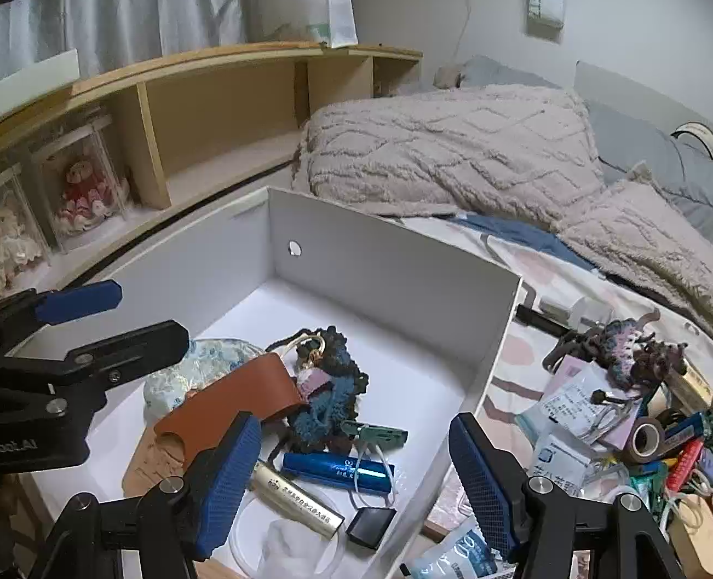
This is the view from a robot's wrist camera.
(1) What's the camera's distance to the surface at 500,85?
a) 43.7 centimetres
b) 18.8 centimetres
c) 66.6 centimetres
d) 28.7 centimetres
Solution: c
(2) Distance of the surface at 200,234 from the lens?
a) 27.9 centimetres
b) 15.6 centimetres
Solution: a
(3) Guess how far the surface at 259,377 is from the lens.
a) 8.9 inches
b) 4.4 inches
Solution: a
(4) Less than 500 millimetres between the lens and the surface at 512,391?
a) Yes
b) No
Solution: a
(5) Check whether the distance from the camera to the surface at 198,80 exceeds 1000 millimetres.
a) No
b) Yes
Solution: a
